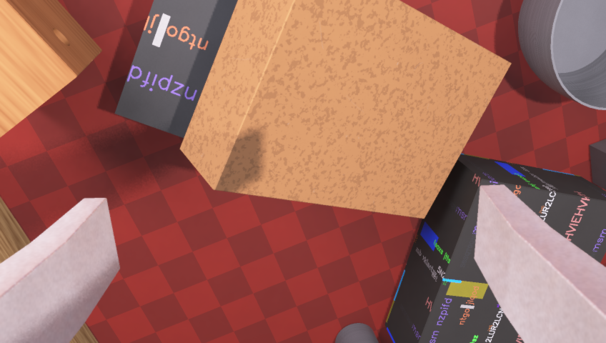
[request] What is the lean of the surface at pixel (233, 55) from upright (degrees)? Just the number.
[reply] 24
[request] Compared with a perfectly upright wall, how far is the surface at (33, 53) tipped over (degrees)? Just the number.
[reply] 90
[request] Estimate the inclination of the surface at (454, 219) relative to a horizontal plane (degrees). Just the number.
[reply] 90
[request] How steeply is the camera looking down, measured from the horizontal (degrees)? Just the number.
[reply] 65
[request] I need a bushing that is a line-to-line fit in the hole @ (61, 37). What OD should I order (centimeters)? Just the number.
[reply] 1.1
